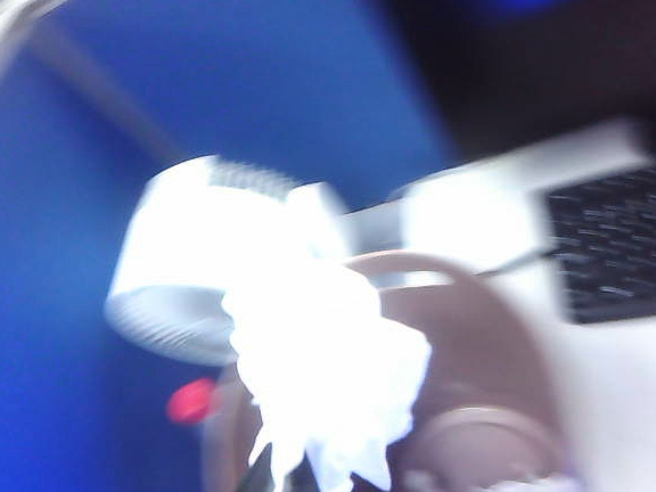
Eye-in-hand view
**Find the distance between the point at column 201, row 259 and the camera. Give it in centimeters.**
Roughly 46 cm.

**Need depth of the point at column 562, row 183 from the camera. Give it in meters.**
0.58 m, roughly.

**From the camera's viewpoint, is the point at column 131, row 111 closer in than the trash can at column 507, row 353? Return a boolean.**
False

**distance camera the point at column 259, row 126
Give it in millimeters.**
Around 651 mm.

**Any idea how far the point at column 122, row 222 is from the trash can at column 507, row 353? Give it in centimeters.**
I'd say 43 cm.

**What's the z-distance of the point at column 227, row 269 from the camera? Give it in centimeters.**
46 cm or so.

